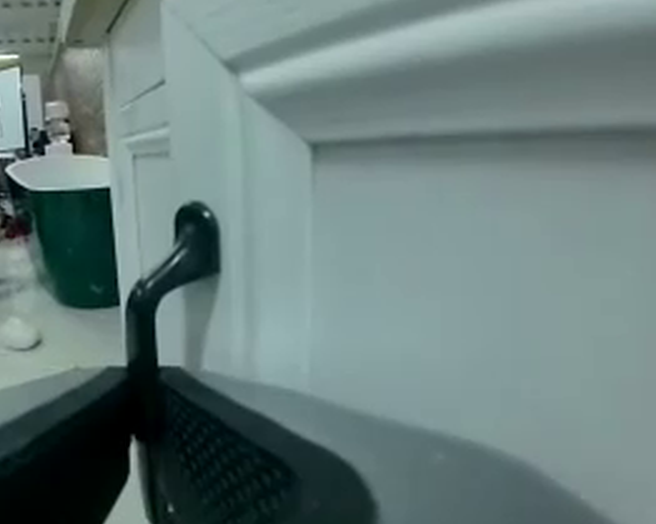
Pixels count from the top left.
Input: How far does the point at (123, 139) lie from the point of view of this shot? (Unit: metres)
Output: 0.30 m
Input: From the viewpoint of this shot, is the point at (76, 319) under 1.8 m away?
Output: yep
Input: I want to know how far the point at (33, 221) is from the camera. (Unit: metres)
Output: 1.26 m
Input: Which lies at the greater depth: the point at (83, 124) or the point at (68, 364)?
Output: the point at (83, 124)
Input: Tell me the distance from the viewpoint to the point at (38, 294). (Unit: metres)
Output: 1.44 m
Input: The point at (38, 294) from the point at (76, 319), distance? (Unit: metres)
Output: 0.40 m
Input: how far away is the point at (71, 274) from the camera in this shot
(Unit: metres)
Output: 1.32 m
